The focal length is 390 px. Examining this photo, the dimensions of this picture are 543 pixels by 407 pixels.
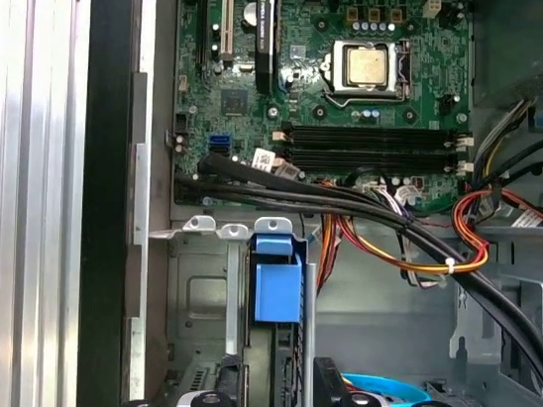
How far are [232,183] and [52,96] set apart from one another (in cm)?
19.9

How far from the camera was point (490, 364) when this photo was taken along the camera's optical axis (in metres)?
0.295

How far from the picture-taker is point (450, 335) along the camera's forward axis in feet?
0.923

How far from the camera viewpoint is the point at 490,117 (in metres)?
0.343

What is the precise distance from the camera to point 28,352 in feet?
1.065

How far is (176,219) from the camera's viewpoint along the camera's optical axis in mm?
321

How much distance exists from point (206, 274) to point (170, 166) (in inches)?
3.74

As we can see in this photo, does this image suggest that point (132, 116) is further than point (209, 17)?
No

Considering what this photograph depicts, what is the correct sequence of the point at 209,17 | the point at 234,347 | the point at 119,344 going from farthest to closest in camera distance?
the point at 209,17 → the point at 234,347 → the point at 119,344

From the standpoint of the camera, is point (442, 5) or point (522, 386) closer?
point (522, 386)

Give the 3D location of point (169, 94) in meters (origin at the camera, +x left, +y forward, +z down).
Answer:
(0.081, 0.311, -0.087)

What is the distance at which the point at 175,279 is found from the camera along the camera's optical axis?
1.075 ft

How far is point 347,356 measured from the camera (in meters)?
0.333

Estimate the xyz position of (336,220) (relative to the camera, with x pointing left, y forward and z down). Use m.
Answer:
(-0.044, 0.268, 0.012)

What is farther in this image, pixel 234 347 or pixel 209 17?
pixel 209 17

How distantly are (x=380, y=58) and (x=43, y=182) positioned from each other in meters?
0.305

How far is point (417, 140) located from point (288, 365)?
221 millimetres

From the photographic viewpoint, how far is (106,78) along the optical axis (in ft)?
0.540

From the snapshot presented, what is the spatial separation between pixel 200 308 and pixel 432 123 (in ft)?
0.817

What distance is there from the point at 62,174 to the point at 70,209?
0.031 meters

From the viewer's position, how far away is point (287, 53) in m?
0.331

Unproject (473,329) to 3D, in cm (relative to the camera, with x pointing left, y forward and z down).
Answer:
(-14.4, 28.1, 9.0)

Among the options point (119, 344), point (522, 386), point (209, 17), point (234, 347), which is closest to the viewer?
point (119, 344)
